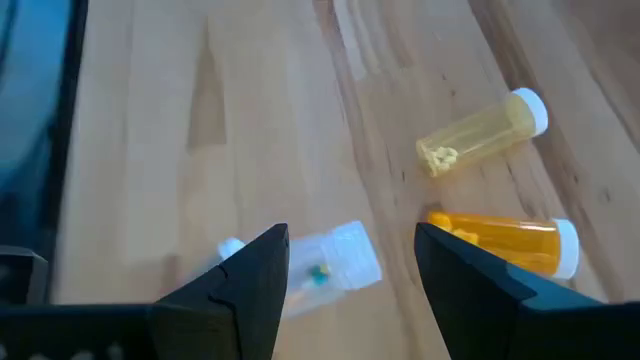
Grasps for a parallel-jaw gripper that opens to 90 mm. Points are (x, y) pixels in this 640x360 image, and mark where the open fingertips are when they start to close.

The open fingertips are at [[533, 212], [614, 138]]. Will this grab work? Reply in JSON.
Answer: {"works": false, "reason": "misses"}

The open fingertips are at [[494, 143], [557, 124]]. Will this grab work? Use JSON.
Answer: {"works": true}

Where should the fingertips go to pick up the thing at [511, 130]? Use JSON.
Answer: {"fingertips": [[486, 127], [548, 108]]}

